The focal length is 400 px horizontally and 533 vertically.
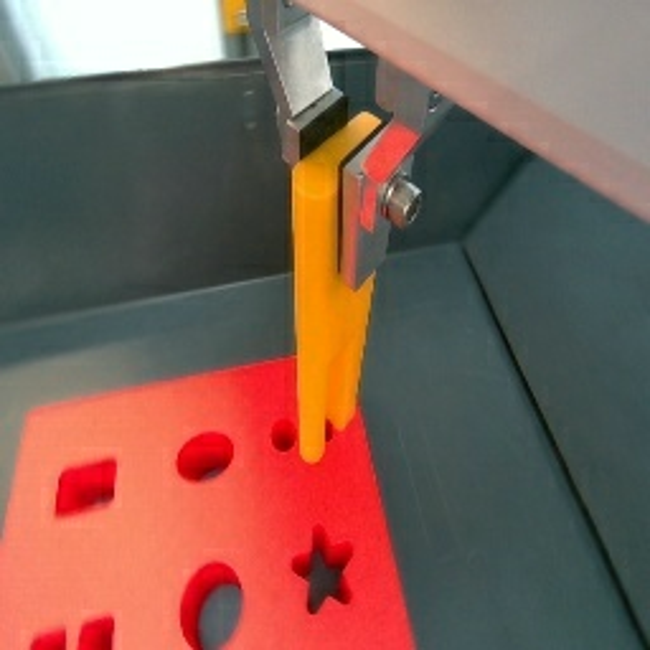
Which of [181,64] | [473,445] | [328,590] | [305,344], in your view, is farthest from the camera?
[473,445]

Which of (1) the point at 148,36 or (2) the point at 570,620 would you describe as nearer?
(2) the point at 570,620

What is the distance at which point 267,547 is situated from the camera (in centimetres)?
23.8

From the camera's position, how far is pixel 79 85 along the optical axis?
0.28 metres

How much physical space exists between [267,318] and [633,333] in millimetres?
298

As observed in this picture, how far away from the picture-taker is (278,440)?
0.28 metres

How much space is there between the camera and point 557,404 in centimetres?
32.7

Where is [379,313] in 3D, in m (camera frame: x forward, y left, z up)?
(0.387, -0.060, 0.008)

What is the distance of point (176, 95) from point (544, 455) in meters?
0.37

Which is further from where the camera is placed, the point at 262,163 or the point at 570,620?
the point at 262,163

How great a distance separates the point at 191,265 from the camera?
37.6 cm

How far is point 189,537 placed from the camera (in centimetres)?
23.9

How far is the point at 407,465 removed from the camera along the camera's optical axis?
0.32 m

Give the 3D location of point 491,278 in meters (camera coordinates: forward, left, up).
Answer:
(0.394, -0.173, 0.035)

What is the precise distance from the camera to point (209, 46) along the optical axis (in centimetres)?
37.7

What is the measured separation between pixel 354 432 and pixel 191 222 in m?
0.20

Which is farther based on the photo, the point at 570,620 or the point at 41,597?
the point at 570,620

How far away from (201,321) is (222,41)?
7.37 inches

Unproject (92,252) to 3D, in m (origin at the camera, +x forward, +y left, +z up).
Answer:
(0.346, 0.198, 0.048)

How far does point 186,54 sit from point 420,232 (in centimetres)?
26.7

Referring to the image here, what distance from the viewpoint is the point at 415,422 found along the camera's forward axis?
1.099 ft

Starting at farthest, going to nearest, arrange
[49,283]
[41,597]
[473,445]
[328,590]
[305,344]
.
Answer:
[49,283], [473,445], [328,590], [41,597], [305,344]

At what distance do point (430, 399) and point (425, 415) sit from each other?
13mm
